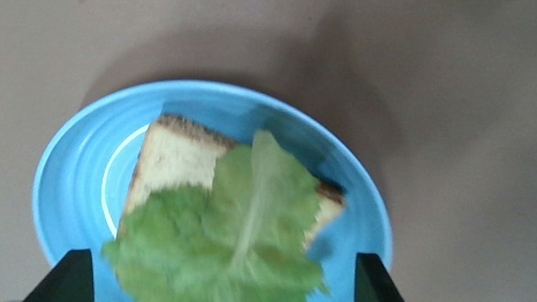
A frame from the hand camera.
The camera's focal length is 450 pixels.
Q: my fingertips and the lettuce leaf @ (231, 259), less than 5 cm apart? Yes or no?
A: Yes
